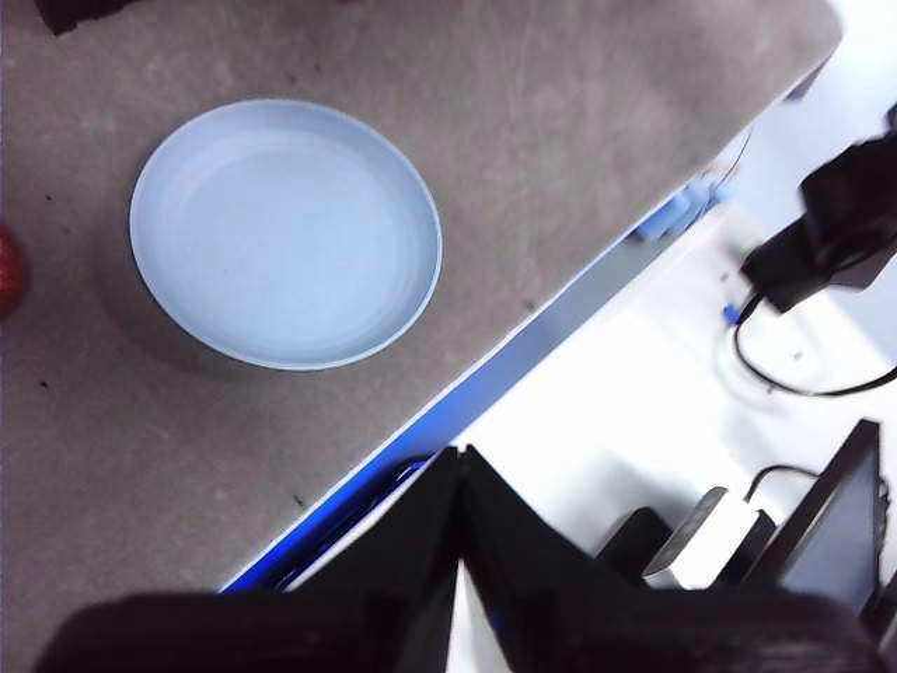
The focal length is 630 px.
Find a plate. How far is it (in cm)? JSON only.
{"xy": [288, 234], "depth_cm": 43.4}
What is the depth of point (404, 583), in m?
0.08
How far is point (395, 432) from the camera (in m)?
0.42
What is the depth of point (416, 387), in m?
0.43
